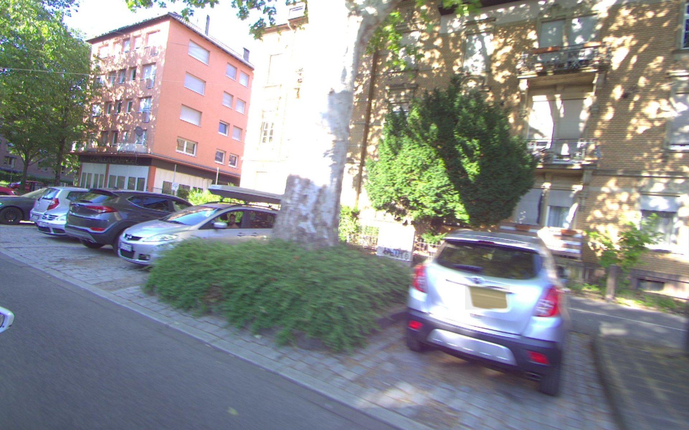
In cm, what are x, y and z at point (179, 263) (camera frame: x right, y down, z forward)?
(-256, 58, 545)

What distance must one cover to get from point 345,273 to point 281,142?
62.4 feet

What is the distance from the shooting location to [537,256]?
381 centimetres

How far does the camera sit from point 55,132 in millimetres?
28594

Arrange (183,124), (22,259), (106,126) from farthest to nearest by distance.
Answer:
(106,126) > (183,124) > (22,259)

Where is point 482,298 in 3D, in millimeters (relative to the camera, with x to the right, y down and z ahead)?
(1436, 754, 3736)

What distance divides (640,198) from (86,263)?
1747 cm

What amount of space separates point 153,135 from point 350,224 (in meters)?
23.0

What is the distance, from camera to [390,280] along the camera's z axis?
6.28 m

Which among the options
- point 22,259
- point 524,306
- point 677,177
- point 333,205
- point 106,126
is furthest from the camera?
point 106,126

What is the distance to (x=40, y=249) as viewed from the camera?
27.7 feet

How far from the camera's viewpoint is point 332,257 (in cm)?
514

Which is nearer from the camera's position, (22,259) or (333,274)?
(333,274)

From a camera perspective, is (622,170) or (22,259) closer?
(22,259)

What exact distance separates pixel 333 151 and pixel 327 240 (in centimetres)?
151

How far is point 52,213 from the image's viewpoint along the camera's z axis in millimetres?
10037

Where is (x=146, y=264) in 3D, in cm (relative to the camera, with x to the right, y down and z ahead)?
(-396, 77, 702)

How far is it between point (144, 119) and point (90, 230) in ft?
88.1

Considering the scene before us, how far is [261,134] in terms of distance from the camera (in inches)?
928

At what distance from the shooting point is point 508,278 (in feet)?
12.1

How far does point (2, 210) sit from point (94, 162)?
26549mm

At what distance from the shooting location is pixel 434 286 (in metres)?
4.05
